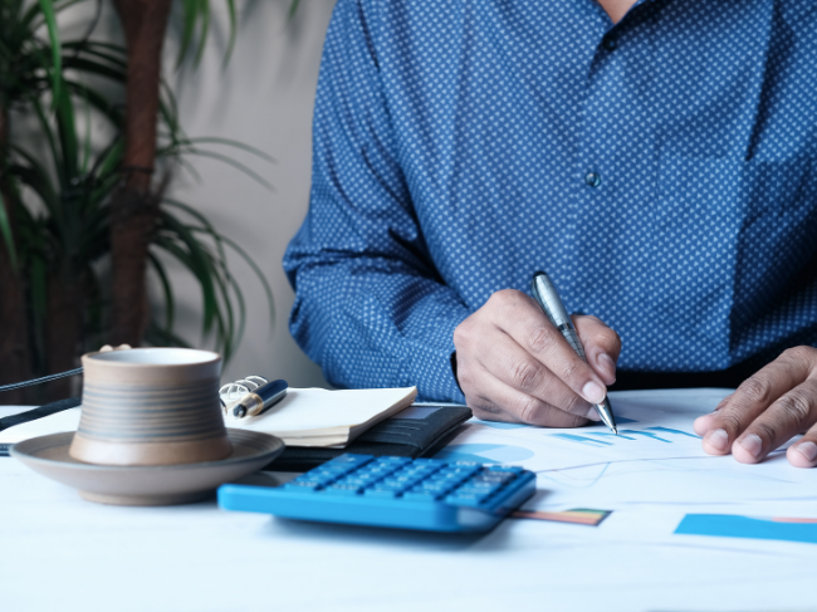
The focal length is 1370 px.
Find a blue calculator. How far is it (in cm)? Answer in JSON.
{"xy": [392, 494], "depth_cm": 64.4}
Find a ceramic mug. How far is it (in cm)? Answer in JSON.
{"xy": [151, 407], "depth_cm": 65.7}
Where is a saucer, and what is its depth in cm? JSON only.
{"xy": [147, 474], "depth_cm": 65.5}
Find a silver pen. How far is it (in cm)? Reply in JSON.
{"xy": [566, 329], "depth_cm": 91.0}
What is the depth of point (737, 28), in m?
1.234
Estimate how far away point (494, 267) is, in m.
1.242
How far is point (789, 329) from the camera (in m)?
1.223
